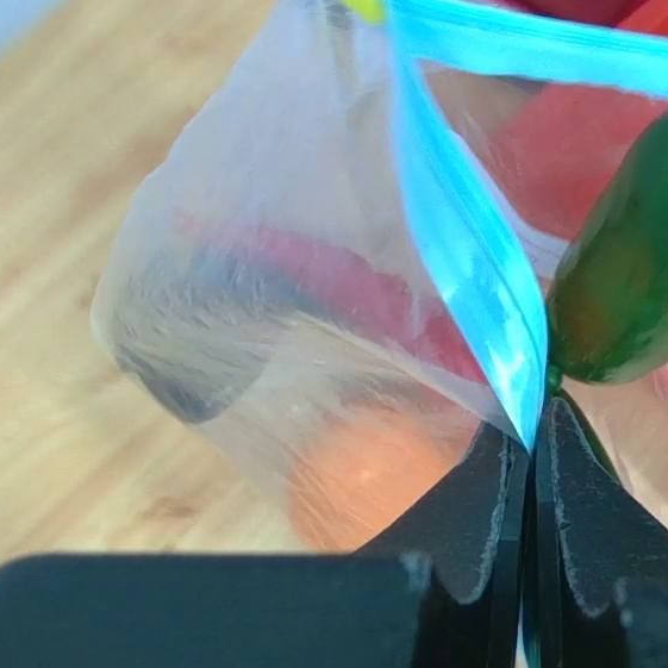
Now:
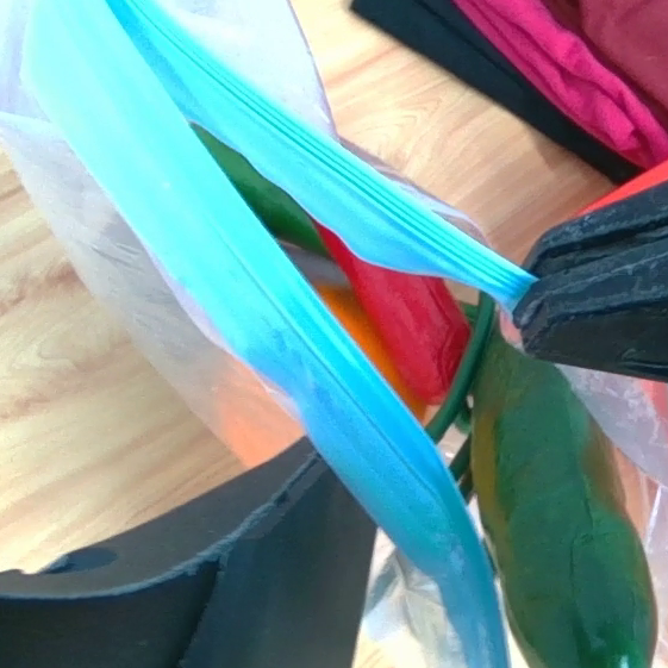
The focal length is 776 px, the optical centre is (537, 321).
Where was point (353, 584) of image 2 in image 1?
on the gripper
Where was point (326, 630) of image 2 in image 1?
on the gripper
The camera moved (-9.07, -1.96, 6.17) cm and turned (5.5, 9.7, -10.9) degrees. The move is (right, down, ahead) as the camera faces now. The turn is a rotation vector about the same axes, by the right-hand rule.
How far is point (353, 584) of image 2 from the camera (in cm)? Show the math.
Match in image 1: it moves with the camera, so can't triangulate
Estimated depth ≈ 11.7 cm
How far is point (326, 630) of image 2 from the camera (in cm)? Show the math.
Match in image 1: it moves with the camera, so can't triangulate
Estimated depth ≈ 10.4 cm
